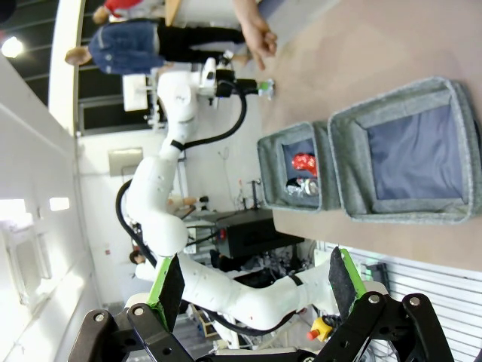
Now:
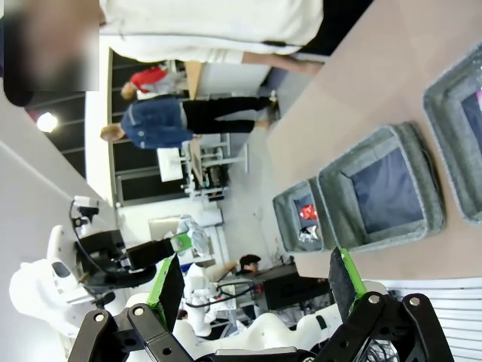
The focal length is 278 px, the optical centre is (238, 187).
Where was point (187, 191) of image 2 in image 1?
[150, 122]
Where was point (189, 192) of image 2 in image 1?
[152, 124]
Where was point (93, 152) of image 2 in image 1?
[58, 79]
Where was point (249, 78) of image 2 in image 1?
[232, 8]
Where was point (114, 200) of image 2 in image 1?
[75, 128]
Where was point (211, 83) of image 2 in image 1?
[190, 10]
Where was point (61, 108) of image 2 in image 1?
[28, 33]
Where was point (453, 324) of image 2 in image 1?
[448, 313]
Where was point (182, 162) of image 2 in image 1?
[148, 92]
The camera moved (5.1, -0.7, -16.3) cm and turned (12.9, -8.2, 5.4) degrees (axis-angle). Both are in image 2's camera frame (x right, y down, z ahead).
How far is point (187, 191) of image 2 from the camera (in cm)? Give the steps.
Match in image 1: (150, 122)
Lens distortion: too large to triangulate
Depth ≈ 641.8 cm
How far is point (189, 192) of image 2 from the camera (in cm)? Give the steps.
Match in image 1: (152, 124)
Lens distortion: small
Without the rotation = (152, 124) rotated by (-12.9, 8.2, -5.4) degrees = (193, 195)
Disparity in x = 193 - 189 = 4 px, too small to triangulate
Depth ≈ 628.7 cm
